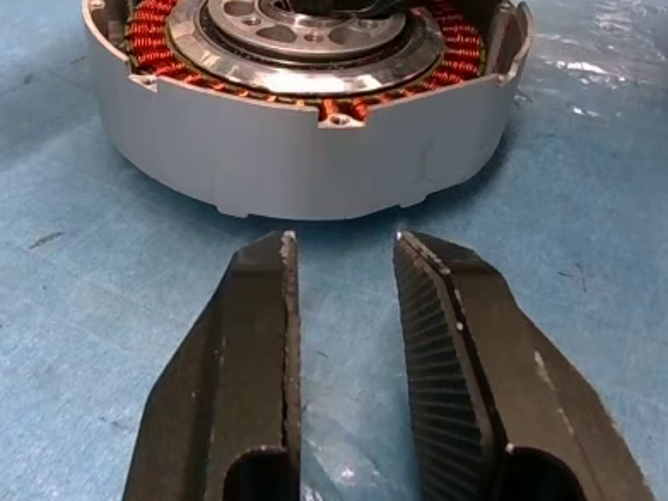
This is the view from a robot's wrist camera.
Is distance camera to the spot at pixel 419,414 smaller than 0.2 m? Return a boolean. True
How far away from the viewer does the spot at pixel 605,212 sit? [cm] About 14.6 cm.
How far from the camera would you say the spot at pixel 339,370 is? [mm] About 111 mm.
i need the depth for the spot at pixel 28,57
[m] About 0.178 m.
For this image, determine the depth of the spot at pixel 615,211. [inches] About 5.8 in.
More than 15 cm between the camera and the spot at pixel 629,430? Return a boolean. False
